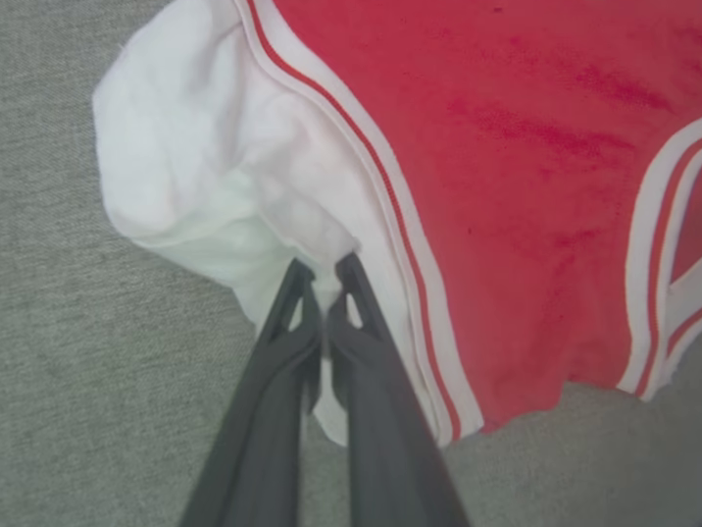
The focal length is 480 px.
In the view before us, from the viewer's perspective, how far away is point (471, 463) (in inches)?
6.24

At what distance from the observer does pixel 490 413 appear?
14.9 cm

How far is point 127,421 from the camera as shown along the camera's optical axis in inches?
5.44

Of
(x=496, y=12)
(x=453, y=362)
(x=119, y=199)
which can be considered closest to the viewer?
(x=119, y=199)

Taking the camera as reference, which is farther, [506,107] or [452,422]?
[506,107]

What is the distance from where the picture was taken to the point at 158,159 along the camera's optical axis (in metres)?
0.131

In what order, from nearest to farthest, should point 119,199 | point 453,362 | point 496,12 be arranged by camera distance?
point 119,199
point 453,362
point 496,12

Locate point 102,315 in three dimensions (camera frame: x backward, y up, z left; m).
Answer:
(-0.140, -0.015, 0.072)

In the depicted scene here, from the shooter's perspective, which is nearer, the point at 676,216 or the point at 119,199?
the point at 119,199

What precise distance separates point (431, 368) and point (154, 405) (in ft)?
0.267

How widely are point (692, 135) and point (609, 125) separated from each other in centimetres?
3.7

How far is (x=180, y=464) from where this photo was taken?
140 mm

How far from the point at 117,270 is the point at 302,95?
7.8cm

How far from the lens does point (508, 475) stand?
16.0cm

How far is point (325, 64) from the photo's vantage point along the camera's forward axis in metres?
0.159

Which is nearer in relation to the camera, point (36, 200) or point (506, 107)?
point (36, 200)

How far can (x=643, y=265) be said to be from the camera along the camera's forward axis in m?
0.164

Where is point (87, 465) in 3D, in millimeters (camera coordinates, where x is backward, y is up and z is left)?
(-135, -56, 73)

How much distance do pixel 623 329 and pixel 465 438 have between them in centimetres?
6.3

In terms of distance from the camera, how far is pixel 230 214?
0.125 metres

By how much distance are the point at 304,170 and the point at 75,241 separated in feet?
0.233

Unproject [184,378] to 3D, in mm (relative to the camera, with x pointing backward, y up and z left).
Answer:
(-142, -33, 48)

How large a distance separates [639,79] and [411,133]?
100 mm
